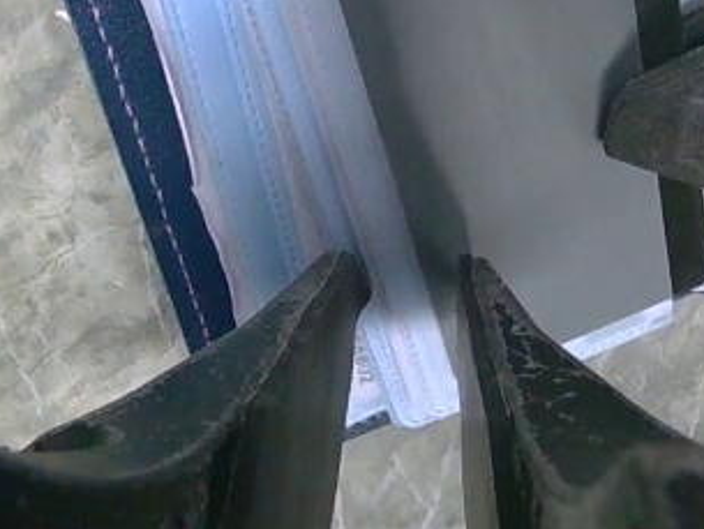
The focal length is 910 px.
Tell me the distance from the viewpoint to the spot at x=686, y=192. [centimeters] Approx. 15.8 centimeters.
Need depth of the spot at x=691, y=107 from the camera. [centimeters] Approx. 13.1 centimeters.
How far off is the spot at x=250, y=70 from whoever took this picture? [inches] Approx. 5.3 inches.
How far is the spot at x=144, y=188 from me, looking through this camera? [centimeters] Approx. 14.6 centimeters.
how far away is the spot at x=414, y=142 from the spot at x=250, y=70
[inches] Approx. 1.1 inches.
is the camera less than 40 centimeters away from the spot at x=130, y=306 Yes.
